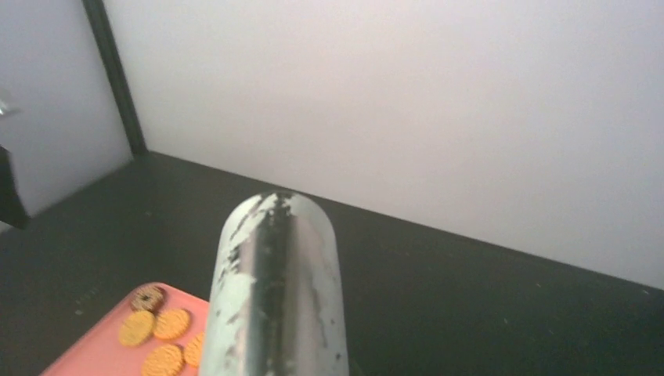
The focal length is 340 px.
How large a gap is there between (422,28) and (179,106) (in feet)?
1.86

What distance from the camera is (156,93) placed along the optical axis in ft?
2.61

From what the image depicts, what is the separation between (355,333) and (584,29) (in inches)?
19.87

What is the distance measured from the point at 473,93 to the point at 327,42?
254mm

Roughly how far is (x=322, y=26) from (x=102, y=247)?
0.54 meters

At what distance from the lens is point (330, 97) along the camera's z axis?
0.63m

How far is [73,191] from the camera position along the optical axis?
0.79 metres

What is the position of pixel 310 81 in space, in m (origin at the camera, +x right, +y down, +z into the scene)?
(-0.033, -0.199, 0.626)

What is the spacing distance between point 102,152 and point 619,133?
103.5 cm

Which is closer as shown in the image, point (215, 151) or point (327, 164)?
point (327, 164)

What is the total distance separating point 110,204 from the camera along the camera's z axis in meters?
0.69

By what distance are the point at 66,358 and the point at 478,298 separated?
57.1 centimetres

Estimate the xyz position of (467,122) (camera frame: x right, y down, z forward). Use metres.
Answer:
(0.229, -0.109, 0.557)

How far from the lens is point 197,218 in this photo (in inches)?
26.01

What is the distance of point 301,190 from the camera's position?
0.78 metres

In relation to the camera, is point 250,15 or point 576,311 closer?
point 576,311

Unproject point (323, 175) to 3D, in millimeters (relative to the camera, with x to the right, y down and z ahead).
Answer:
(-9, -28, 733)

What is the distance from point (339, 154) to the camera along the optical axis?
0.69 m

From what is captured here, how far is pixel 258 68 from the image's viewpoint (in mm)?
656

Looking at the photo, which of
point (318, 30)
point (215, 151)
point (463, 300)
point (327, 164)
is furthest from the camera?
point (215, 151)

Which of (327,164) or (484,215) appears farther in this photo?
(327,164)

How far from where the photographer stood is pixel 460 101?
0.54m

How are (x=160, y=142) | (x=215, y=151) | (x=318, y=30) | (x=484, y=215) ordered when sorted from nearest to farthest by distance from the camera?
(x=318, y=30), (x=484, y=215), (x=215, y=151), (x=160, y=142)
